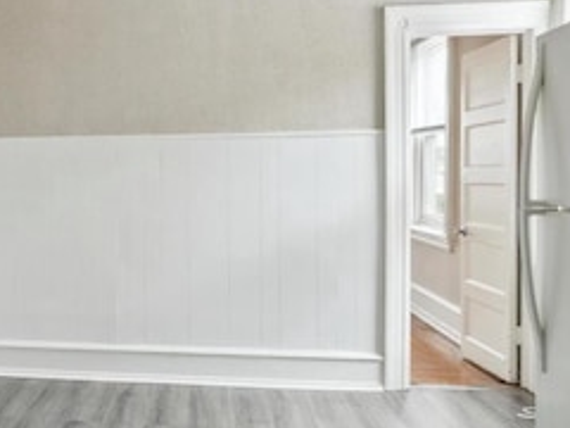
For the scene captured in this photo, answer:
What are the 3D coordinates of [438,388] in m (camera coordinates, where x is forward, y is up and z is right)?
(3.93, -0.95, 0.77)

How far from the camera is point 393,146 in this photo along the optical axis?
3705 millimetres

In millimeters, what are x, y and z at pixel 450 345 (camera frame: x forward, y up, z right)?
(4983, -908, 1054)

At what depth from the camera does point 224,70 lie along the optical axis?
11.9 feet

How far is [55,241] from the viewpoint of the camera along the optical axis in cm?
350

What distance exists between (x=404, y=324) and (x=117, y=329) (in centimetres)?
159

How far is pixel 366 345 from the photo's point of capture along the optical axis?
12.4 ft

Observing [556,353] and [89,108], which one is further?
[89,108]

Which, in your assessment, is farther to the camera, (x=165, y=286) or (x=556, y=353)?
(x=165, y=286)

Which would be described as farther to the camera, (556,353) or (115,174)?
(115,174)

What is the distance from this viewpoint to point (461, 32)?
149 inches

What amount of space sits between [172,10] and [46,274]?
1732mm

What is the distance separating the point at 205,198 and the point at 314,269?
2.37ft

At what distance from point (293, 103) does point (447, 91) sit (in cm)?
168

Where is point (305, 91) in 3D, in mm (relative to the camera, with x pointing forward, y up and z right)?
(3683, 704, 75)

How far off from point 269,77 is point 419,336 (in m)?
2.55

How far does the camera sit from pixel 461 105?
185 inches

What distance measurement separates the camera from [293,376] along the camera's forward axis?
372 centimetres

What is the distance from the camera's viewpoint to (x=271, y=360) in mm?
3691

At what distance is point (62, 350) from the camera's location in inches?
138

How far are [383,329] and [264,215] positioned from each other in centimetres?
89
